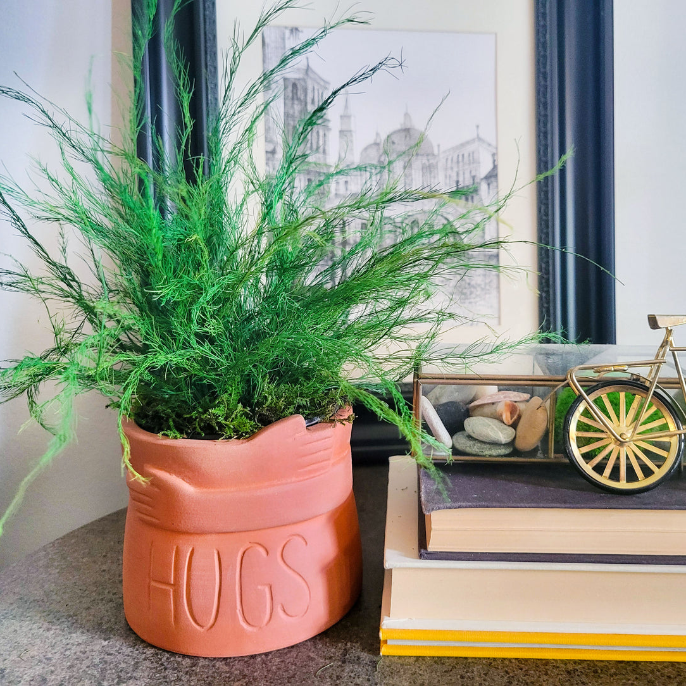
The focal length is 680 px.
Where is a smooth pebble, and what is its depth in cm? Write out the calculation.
Pixel: (499, 398)
Opposite edges: (469, 404), (528, 394)
Size in pixels = sqrt((528 - 469)^2 + (404 - 394)^2) = 60 px
Real size ≈ 3.1 cm
Distance = focal length * real size / size in pixels = 680 * 3.1 / 60 = 35.1 cm
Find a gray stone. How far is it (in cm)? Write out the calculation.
Pixel: (479, 447)
Opposite edges: (452, 441), (509, 452)
Size in pixels = sqrt((509 - 452)^2 + (452 - 441)^2) = 58 px
Real size ≈ 3.0 cm
Distance = focal length * real size / size in pixels = 680 * 3.0 / 58 = 35.2 cm
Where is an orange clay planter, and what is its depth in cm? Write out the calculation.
Pixel: (240, 538)
Opposite edges: (124, 605), (349, 476)
Size in pixels = sqrt((349 - 124)^2 + (605 - 476)^2) = 259 px
Real size ≈ 11.3 cm
Distance = focal length * real size / size in pixels = 680 * 11.3 / 259 = 29.7 cm
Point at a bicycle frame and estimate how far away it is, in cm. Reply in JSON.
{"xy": [682, 383], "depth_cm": 32.2}
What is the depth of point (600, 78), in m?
0.52
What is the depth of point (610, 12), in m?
0.51
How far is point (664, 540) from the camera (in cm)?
30.0
